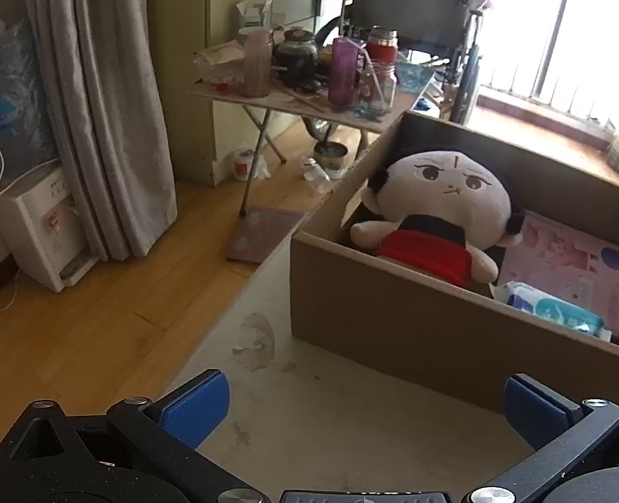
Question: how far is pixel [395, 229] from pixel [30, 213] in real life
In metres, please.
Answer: ~0.93 metres

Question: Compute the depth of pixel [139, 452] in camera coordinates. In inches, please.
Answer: ~3 inches

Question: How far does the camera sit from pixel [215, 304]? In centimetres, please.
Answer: ~107 centimetres

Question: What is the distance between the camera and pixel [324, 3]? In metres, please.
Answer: ~1.50 metres

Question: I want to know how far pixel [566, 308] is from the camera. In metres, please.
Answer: ~0.32 metres

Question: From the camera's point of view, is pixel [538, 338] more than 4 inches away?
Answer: Yes

